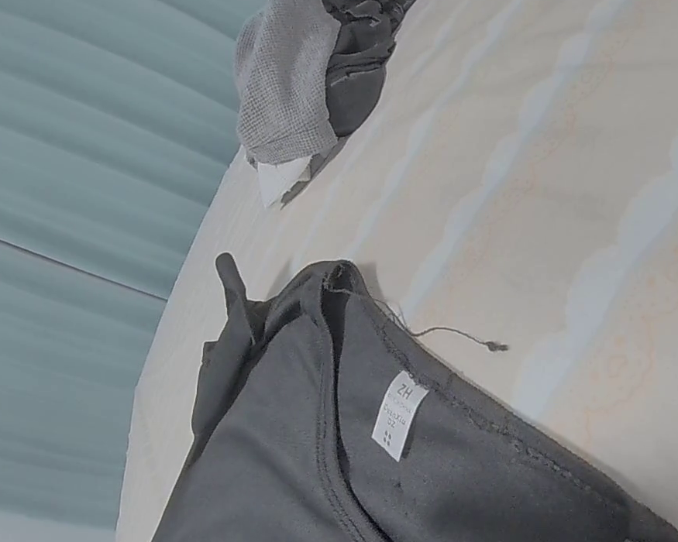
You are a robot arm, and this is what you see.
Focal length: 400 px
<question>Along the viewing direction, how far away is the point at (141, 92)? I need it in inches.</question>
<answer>53.6 in</answer>
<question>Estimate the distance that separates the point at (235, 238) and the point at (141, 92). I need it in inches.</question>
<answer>43.6 in</answer>
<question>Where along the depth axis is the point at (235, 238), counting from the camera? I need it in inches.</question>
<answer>23.5 in</answer>
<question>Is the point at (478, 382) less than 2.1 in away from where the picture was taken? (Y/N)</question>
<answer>N</answer>
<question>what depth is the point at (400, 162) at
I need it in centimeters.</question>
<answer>23.5 cm</answer>
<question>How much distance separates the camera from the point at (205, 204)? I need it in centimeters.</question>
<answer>157.0 cm</answer>
